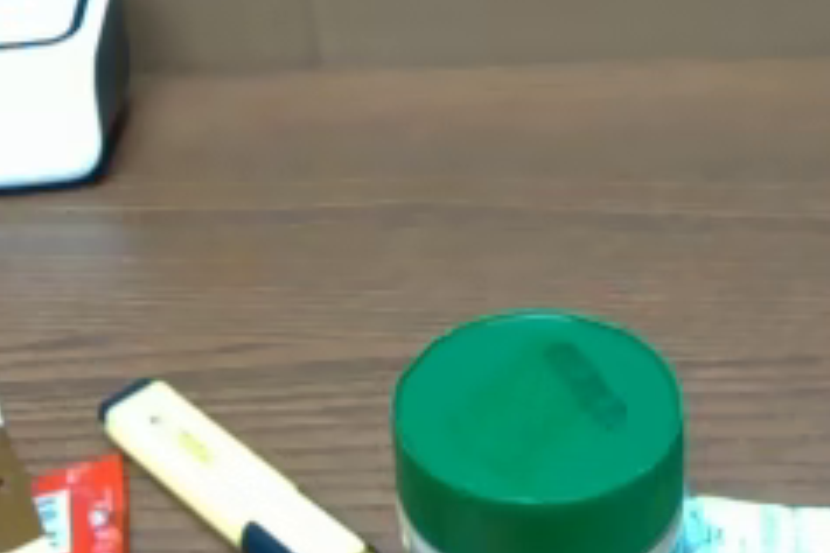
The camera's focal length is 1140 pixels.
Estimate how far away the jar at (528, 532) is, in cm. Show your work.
True span ≈ 5.8 cm
Endpoints: (404, 532), (677, 532)
Span in the image = 677 - 404 = 273 px
Distance = focal length * true span / span in the image = 1140 * 5.8 / 273 = 24.2 cm
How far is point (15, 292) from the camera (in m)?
0.472
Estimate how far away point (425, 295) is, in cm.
44.1
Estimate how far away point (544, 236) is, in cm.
46.9
